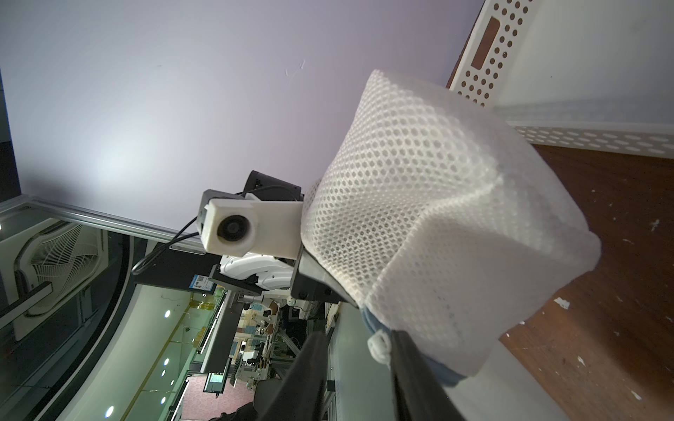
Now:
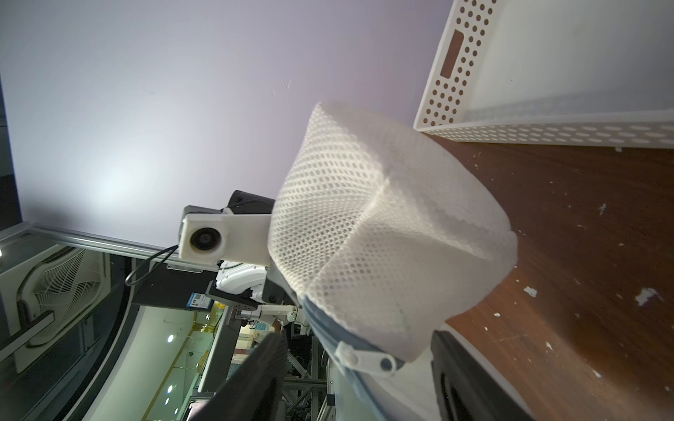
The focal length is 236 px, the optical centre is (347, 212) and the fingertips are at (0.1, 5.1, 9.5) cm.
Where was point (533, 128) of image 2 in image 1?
[569, 132]
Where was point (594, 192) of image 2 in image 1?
[646, 206]
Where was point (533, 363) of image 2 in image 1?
[561, 376]
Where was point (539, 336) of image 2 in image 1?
[570, 350]
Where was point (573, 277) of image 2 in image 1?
[614, 293]
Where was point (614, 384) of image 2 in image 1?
[657, 408]
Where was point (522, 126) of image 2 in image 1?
[558, 129]
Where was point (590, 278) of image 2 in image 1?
[635, 297]
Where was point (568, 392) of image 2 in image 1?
[601, 410]
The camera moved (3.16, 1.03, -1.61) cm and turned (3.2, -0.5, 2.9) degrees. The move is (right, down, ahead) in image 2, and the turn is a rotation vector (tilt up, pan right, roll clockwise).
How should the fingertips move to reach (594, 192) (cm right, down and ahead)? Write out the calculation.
In image 1: (646, 206)
Lens distortion: small
Corrected for the turn = (646, 206) rotated by (-3.2, 0.5, -2.9) degrees = (651, 204)
Shift in x = 651 - 594 = 57 px
Pixels from centre = 651 - 347 = 304 px
Depth = (focal length * move right - pixels from centre * move ahead) / shift = (236 * 3.16 - 304 * (-1.61)) / 57 = (745.76 - (-489.44)) / 57 = 1235.2 / 57 = 21.7 cm
Right of the camera: about 22.9 cm
Down from the camera: about -1.7 cm
From the fingertips = (right, down, depth) - fingertips = (22.9, -1.7, 21.7) - (0.1, 5.1, 9.5) = (22.8, -6.8, 12.2) cm
Between the fingers? no
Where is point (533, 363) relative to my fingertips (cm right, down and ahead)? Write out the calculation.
In image 1: (561, 376)
Lens distortion: small
Corrected for the turn = (561, 376) rotated by (-3.2, 0.5, -2.9) degrees = (582, 386)
Shift in x = 582 - 533 = 49 px
Pixels from centre = 582 - 347 = 235 px
Depth = (focal length * move right - pixels from centre * move ahead) / shift = (236 * 3.16 - 235 * (-1.61)) / 49 = (745.76 - (-378.35)) / 49 = 1124.11 / 49 = 22.9 cm
Right of the camera: about 18.1 cm
Down from the camera: about 13.9 cm
From the fingertips = (right, down, depth) - fingertips = (18.1, 13.9, 22.9) - (0.1, 5.1, 9.5) = (18.0, 8.8, 13.4) cm
Between the fingers? no
